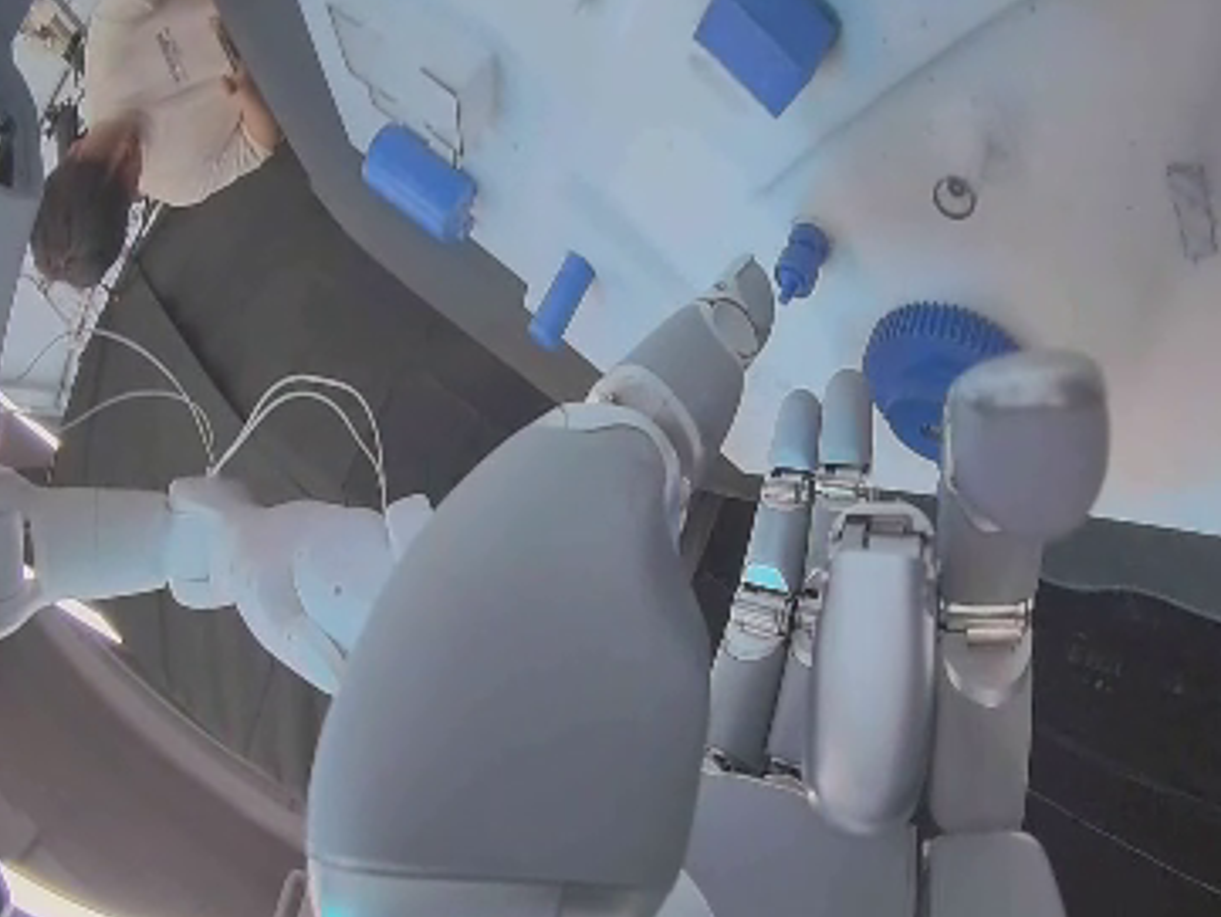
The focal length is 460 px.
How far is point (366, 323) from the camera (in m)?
1.163
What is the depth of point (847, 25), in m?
0.065
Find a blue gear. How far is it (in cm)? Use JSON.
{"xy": [935, 360], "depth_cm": 11.5}
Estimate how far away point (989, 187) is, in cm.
7.9
